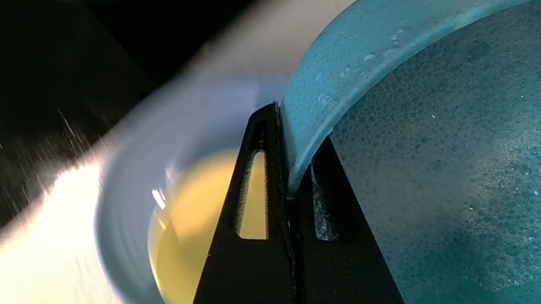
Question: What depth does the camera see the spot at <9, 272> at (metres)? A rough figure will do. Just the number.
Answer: 0.26

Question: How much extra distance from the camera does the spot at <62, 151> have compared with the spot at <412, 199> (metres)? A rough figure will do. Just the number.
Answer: 0.08

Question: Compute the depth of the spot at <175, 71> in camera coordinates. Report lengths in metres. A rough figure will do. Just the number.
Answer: 0.28

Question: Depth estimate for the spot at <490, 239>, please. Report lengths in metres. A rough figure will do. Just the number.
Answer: 0.18

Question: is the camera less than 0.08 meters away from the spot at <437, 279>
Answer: No

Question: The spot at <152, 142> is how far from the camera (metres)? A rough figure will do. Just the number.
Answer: 0.27

